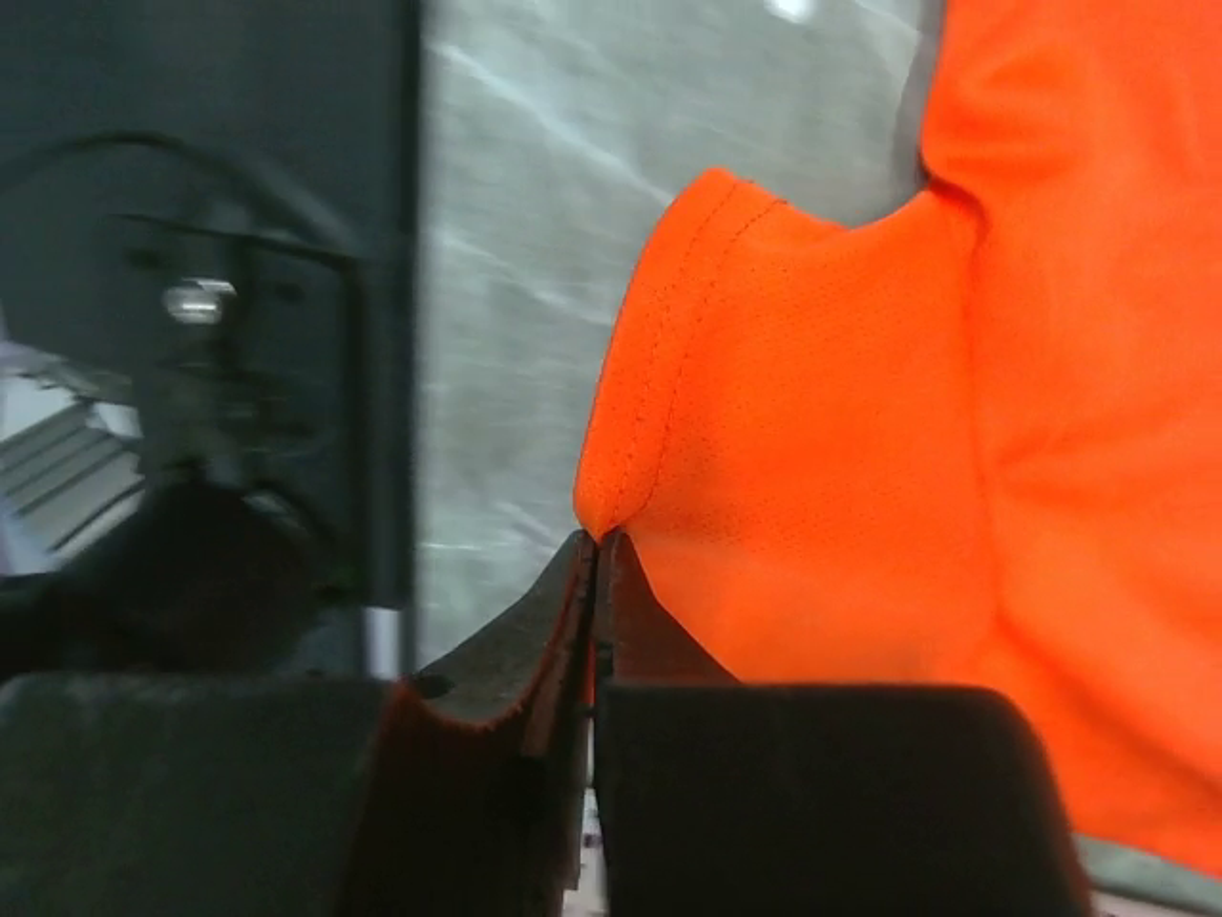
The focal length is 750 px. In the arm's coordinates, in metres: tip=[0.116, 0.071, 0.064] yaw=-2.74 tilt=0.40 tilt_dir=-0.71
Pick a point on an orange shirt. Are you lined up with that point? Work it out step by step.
Orange shirt: pixel (909, 447)
Where the gripper would land: (608, 522)
Error right in the picture ≈ 0.063 m
Error up in the picture ≈ 0.006 m
Picture right, in the arm's axes = (cos(yaw), sin(yaw)) = (cos(-2.74), sin(-2.74)) = (-0.920, -0.391)
Picture up, in the arm's axes = (-sin(yaw), cos(yaw)) = (0.391, -0.920)
Move = error right * picture right + error up * picture up = 0.063 * (-0.920, -0.391) + 0.006 * (0.391, -0.920) = (-0.056, -0.030) m
Goal = tip + move = (0.116, 0.071) + (-0.056, -0.030) = (0.060, 0.041) m
Length of the move = sqrt((-0.056)^2 + (-0.030)^2) = 0.064 m
Lined up (within 0.02 m)? 0.064 >= 0.02, so no
